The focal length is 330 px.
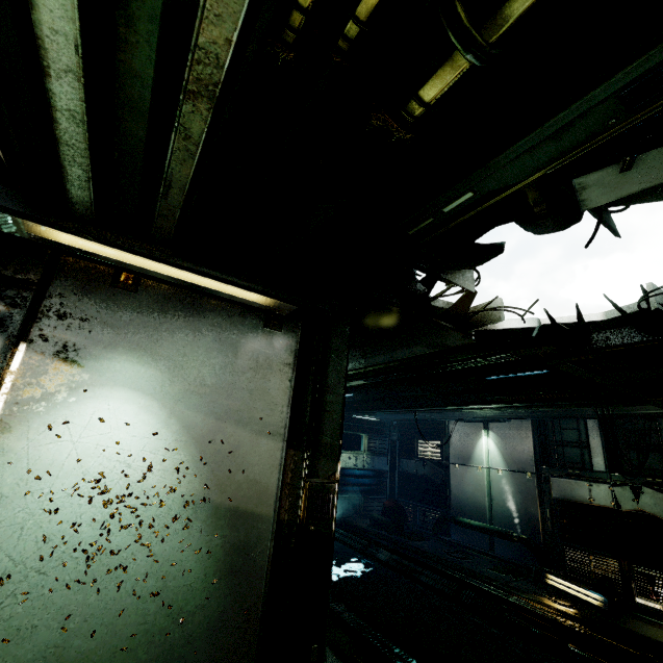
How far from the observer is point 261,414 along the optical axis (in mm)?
2347

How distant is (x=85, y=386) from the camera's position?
6.06ft

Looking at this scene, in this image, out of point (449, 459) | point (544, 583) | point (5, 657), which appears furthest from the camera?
point (449, 459)

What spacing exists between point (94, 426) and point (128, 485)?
1.25 feet

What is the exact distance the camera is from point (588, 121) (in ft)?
4.67

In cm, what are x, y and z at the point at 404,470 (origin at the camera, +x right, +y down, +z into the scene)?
(335, 646, 1537)

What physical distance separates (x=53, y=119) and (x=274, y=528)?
2.37 m

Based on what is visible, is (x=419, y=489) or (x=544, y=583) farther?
(x=419, y=489)

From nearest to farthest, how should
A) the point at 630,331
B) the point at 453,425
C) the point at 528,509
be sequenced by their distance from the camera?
the point at 630,331 < the point at 528,509 < the point at 453,425

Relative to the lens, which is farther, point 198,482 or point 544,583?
point 544,583

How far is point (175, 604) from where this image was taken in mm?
1845

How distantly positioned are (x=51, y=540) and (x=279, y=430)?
4.25 feet

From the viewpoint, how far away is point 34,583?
1576 mm

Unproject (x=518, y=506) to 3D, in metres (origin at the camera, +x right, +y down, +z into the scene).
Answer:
(6.14, 5.75, 10.93)

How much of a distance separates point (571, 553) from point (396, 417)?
7.43 metres

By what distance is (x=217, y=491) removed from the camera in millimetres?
2082

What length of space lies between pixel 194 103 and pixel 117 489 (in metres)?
1.91

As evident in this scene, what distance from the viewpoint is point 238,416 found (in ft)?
7.41

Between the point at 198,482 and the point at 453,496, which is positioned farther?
the point at 453,496

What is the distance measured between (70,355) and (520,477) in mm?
12975

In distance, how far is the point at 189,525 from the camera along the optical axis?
197cm

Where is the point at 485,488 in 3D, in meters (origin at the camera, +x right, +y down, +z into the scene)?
(5.54, 5.68, 12.00)

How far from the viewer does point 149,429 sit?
196 centimetres
